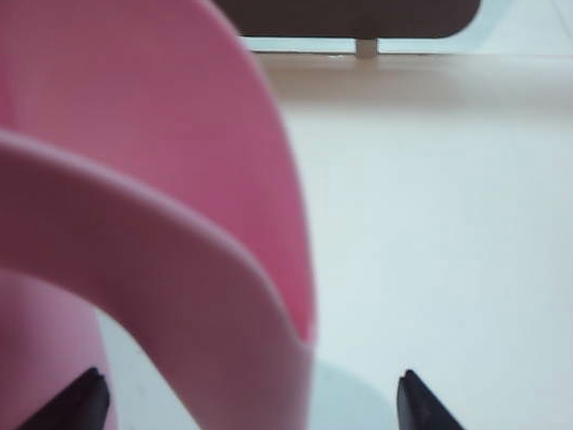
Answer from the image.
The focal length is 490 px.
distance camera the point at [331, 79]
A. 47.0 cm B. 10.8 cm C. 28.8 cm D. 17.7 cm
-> A. 47.0 cm
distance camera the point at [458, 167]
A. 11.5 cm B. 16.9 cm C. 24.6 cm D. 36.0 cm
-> D. 36.0 cm
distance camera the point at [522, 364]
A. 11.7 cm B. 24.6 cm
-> B. 24.6 cm
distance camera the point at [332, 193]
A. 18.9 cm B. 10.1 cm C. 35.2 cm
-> C. 35.2 cm
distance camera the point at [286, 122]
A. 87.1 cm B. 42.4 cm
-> B. 42.4 cm
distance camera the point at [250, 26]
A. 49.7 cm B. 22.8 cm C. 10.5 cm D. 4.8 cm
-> A. 49.7 cm
